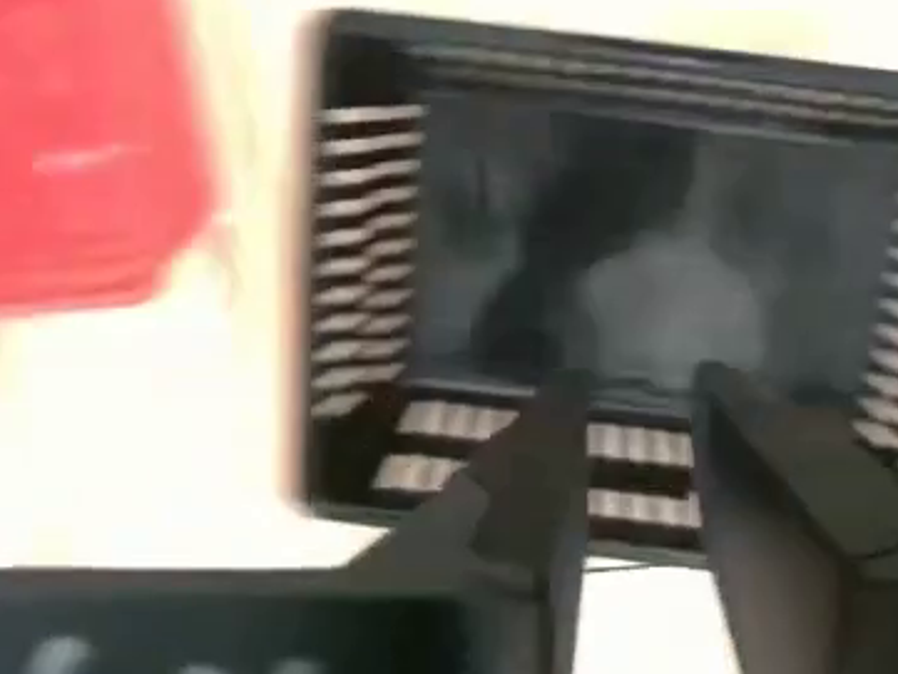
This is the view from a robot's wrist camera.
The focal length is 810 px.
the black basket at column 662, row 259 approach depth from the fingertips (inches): 6
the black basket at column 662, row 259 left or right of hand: right
